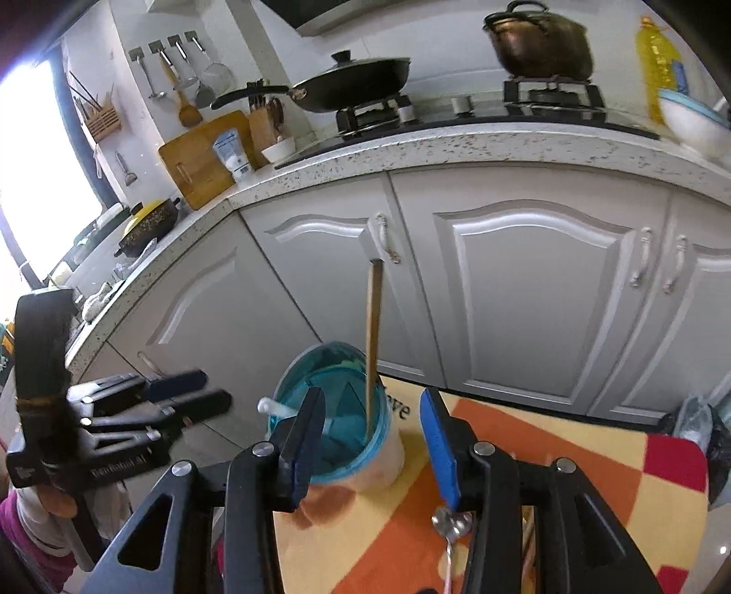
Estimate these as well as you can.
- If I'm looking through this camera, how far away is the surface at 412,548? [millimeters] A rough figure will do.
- In camera coordinates, the surface at 412,548 has a depth of 223mm.
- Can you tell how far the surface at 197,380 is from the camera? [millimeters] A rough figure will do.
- The camera depth at the surface at 197,380 is 195mm.
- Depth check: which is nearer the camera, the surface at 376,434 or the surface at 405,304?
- Of the surface at 405,304 and the surface at 376,434, the one nearer the lens is the surface at 376,434.
